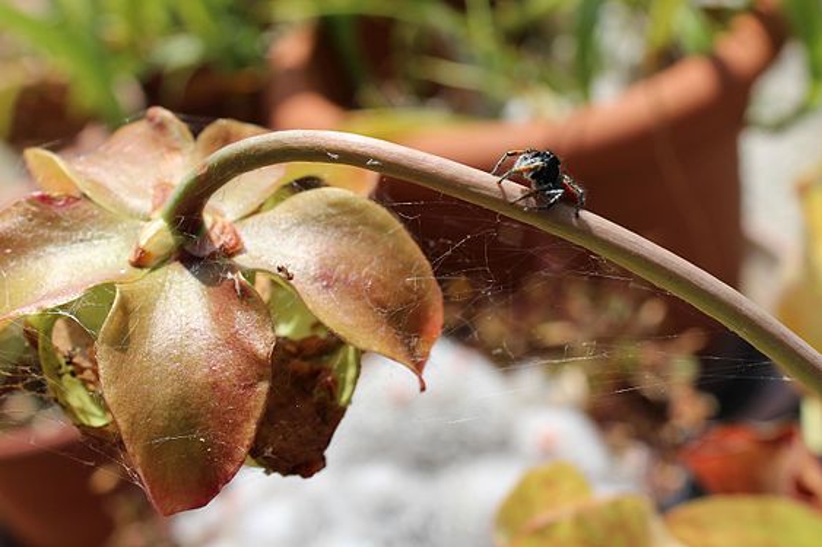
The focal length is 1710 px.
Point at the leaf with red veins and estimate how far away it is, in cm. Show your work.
Position in the image: (187, 378)
Edge pixels: (181, 509), (193, 261)
Apparent span = sqrt((193 - 181)**2 + (509 - 261)**2) = 248 px
Physical span ~ 2.5 cm
Distance from the camera = focal length * physical span / apparent span = 1710 * 2.5 / 248 = 17.2 cm
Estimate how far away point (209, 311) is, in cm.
17.6
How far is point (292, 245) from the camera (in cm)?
18.3
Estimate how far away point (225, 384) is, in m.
0.173
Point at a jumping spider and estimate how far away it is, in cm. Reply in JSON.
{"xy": [542, 177], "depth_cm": 16.4}
